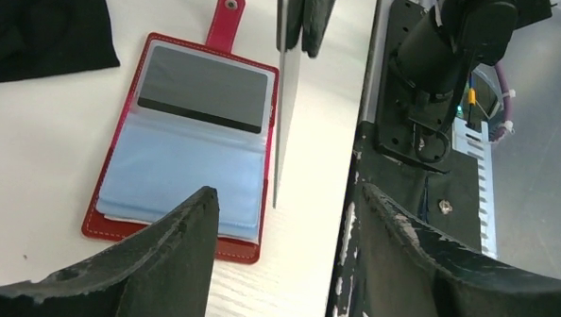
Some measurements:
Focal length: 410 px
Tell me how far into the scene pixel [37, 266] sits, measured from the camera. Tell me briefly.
The depth is 221 mm.

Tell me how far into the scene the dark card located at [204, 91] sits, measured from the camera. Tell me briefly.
The depth is 291 mm.

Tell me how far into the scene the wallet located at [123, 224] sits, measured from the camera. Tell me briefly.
The depth is 238 mm.

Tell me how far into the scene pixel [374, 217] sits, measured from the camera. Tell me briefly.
The depth is 119 mm.

